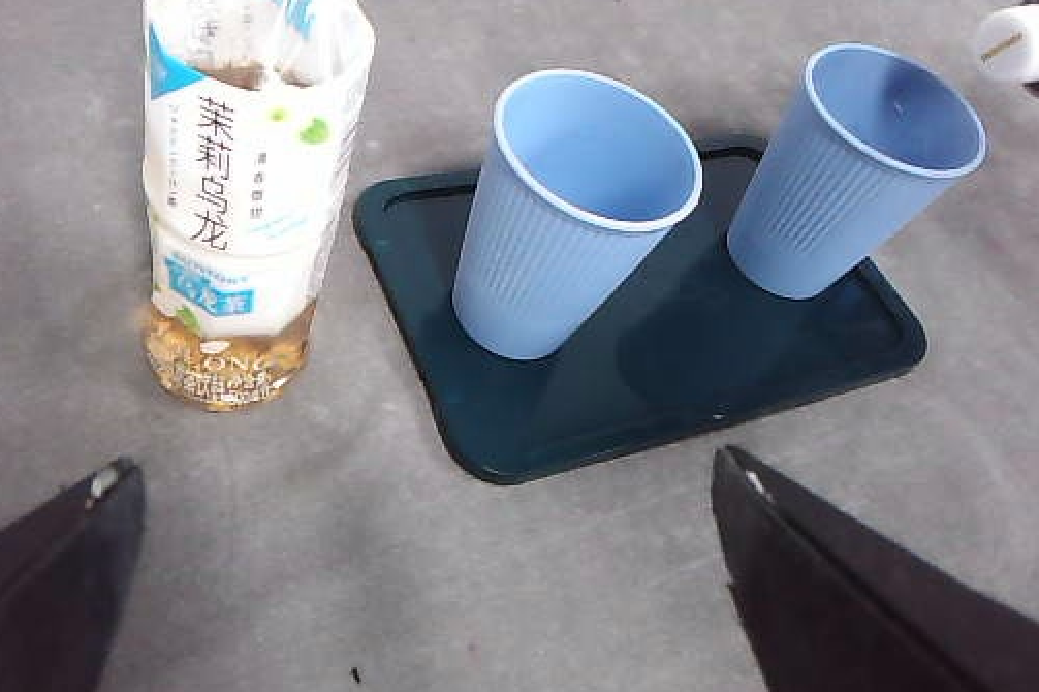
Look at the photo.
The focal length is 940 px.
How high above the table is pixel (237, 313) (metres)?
0.068
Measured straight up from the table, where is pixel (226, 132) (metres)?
0.152
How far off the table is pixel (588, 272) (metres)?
0.079
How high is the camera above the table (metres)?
0.336
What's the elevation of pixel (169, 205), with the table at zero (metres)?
0.113
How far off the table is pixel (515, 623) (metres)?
0.000
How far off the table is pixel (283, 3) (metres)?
0.184
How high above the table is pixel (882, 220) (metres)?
0.072
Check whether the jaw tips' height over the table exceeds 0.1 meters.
yes
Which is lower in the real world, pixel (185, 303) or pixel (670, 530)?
pixel (670, 530)
